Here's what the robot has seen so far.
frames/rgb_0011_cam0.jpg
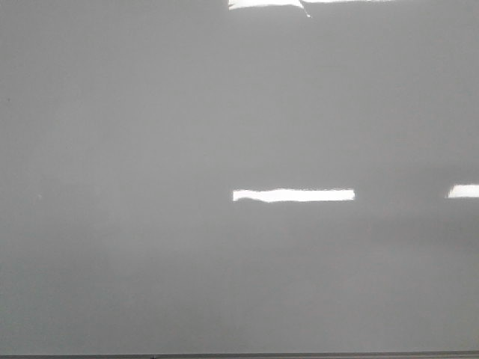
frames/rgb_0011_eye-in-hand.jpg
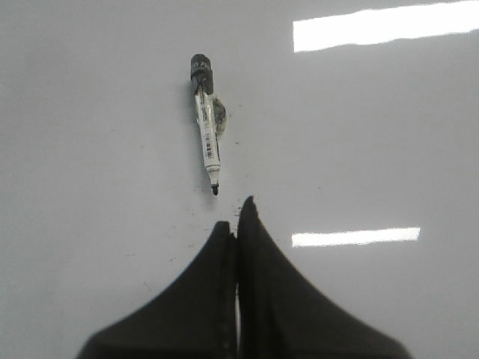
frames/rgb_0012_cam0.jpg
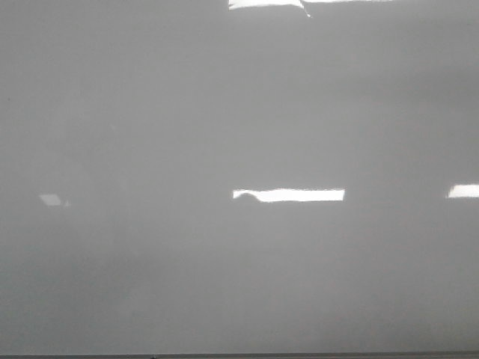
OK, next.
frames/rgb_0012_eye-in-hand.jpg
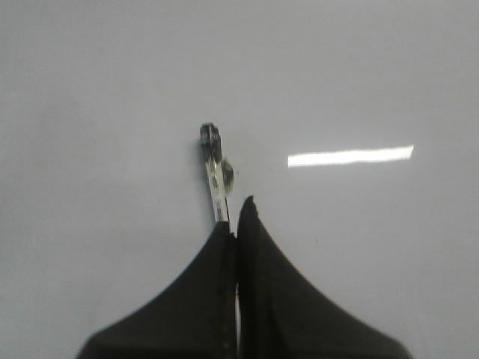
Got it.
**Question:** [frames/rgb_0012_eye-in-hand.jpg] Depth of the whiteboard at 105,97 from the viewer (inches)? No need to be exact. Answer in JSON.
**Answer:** {"value_in": 16}

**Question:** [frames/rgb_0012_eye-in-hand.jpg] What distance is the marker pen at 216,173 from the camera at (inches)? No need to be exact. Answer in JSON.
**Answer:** {"value_in": 15}

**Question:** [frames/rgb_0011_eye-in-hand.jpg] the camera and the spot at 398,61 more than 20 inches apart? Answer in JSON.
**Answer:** {"value": false}

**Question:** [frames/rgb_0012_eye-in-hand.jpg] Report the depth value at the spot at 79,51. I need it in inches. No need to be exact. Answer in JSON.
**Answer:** {"value_in": 16}

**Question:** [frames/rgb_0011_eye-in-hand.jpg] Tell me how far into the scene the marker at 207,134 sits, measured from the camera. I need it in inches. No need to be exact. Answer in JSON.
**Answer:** {"value_in": 13}

